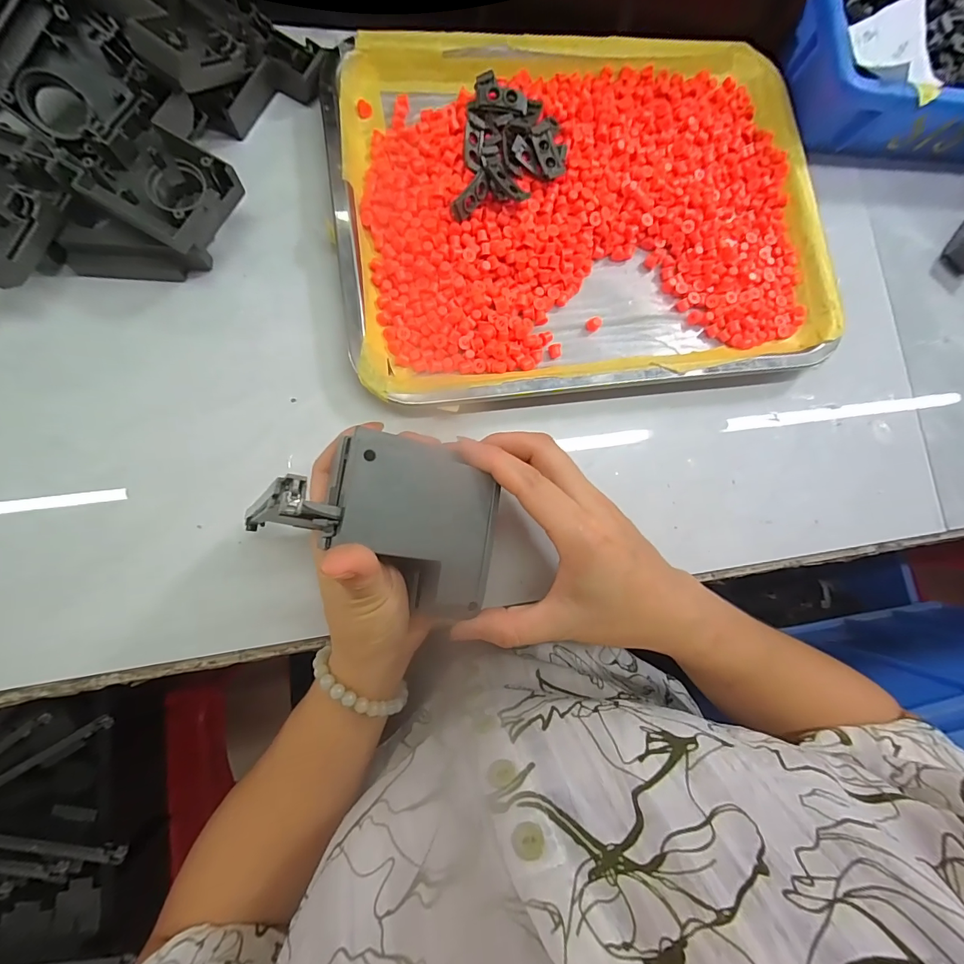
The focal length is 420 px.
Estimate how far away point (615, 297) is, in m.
0.284
